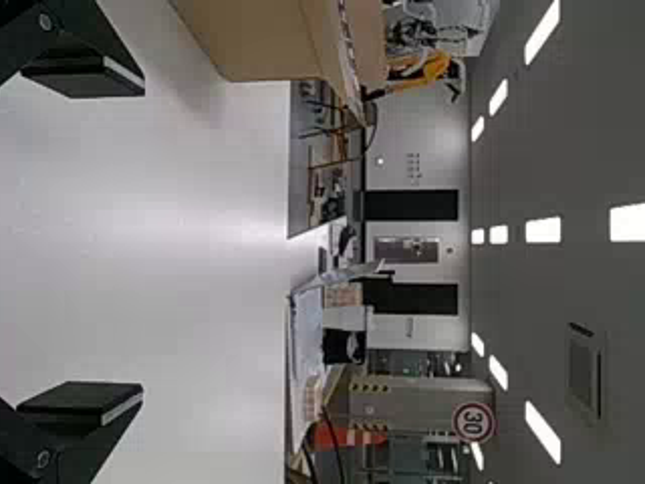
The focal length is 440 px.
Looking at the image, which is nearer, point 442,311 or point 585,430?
point 585,430

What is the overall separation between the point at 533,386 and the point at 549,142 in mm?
3103

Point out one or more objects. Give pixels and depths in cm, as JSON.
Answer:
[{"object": "carton", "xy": [263, 35], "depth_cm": 39.7}]

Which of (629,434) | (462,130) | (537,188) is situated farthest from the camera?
(462,130)

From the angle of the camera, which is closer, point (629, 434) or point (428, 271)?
point (629, 434)

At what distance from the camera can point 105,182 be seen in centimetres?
29.7

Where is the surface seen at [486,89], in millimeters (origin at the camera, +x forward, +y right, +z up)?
(8523, 3293, 3054)

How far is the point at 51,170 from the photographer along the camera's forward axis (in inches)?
9.92

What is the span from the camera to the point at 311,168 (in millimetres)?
4824

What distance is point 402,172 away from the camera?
10581mm

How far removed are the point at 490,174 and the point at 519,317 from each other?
3233 mm

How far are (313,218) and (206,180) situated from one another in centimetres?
455.3

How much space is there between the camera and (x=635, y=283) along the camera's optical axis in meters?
3.088

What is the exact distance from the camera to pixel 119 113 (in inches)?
12.28

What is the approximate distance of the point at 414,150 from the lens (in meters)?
10.502

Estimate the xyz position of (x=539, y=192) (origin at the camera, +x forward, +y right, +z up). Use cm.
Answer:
(536.2, 274.7, 62.7)

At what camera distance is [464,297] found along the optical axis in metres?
10.338

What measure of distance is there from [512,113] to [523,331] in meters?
3.346
